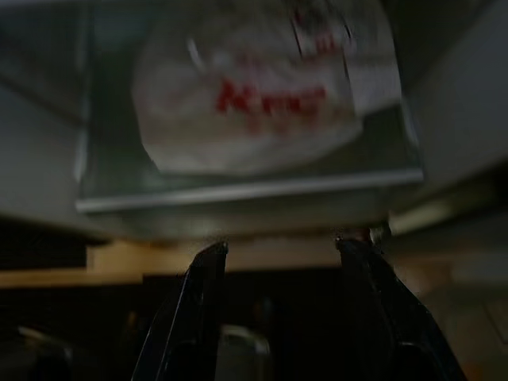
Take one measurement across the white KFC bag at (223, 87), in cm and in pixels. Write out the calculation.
True size ≈ 19.1 cm
Edge pixels: (132, 87), (351, 87)
Size in pixels = 351 - 132 = 219 px
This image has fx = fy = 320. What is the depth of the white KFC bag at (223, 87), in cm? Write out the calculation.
Depth = focal length · true size / size in pixels = 320 · 19.1 / 219 = 27.9 cm
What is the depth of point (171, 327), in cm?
7.1
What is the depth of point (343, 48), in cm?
26.4
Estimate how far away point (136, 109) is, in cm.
29.3
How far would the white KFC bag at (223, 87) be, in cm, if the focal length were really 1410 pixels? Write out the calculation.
Depth = focal length · true size / size in pixels = 1410 · 19.1 / 219 = 123.0 cm
